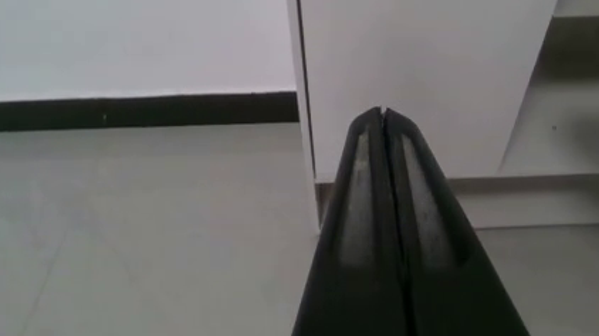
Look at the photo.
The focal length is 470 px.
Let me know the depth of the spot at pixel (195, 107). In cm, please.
Around 77.1 cm.
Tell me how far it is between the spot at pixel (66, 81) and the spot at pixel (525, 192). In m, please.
Around 0.731 m.
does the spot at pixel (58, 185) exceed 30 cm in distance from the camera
Yes.
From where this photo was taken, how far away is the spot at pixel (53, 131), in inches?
Around 32.2 in.
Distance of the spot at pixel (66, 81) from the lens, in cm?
Around 75.6 cm.
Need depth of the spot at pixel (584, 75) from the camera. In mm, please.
Around 649 mm.
